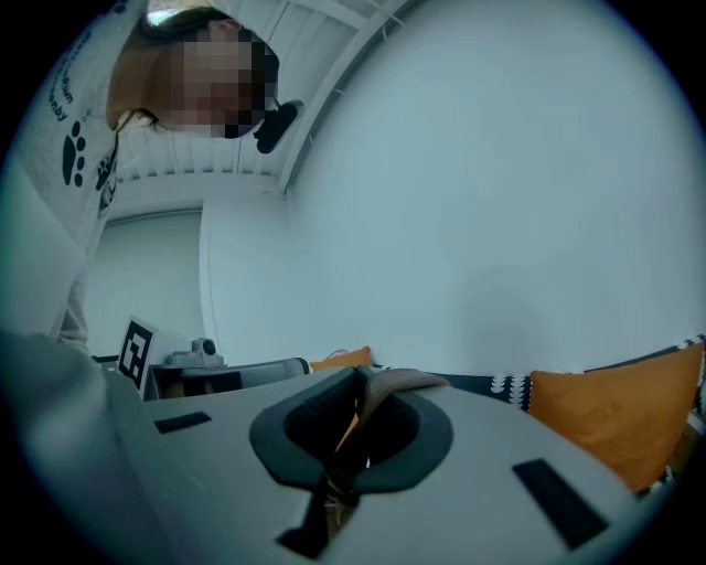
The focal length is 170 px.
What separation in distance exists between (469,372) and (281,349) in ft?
5.66

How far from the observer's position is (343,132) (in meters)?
1.14

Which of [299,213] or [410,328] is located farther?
[299,213]

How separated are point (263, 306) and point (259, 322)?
0.18m

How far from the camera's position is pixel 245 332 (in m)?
1.52

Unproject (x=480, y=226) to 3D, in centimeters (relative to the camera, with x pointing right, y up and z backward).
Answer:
(46.5, 20.9, -52.8)

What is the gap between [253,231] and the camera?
5.887ft

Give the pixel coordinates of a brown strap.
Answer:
(397, 384)

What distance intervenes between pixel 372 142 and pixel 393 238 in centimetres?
69.4

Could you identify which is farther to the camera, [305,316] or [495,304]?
[305,316]

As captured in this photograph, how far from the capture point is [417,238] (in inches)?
29.63

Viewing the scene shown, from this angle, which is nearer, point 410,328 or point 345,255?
point 410,328

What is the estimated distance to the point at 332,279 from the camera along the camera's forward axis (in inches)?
53.70

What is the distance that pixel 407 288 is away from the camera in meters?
0.82

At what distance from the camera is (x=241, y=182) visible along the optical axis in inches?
70.13

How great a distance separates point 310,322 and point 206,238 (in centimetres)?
154.7

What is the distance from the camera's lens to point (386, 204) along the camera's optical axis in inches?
34.54

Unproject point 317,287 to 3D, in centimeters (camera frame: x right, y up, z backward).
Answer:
(-38.4, -5.0, -160.8)
